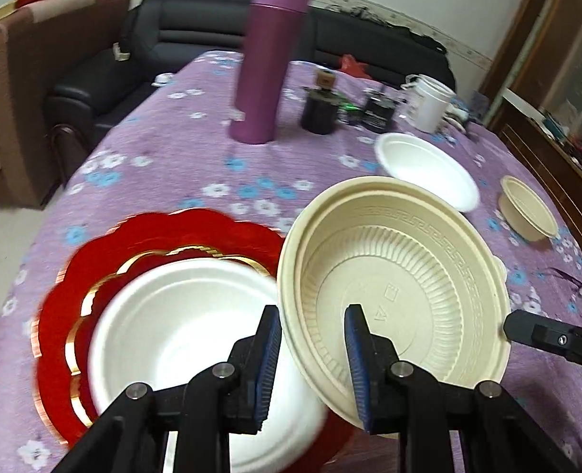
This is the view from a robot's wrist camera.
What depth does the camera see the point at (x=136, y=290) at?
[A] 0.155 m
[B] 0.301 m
[A]

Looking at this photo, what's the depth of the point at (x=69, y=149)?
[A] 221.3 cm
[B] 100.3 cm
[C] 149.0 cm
[B]

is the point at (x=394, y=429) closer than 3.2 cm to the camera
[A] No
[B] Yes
[A]

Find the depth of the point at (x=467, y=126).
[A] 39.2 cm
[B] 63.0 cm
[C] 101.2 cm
[B]

